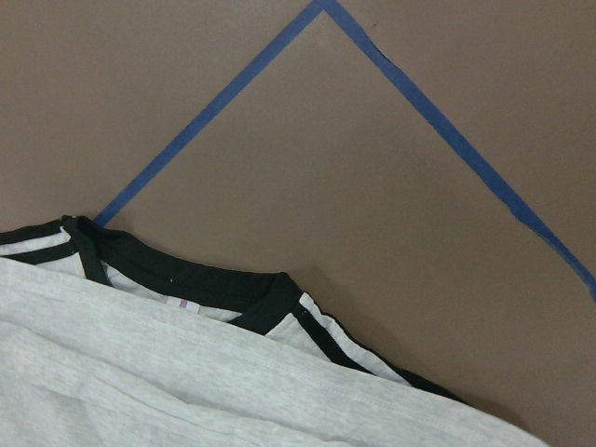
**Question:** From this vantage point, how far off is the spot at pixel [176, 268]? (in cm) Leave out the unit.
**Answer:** 30.8

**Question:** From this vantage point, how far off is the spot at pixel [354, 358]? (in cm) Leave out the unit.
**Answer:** 27.8

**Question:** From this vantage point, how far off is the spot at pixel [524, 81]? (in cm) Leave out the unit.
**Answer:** 26.4

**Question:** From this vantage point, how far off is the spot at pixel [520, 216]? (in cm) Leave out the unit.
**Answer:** 26.5

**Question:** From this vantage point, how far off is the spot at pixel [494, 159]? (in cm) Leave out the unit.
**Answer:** 26.8

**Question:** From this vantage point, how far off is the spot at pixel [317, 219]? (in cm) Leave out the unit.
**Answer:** 29.2

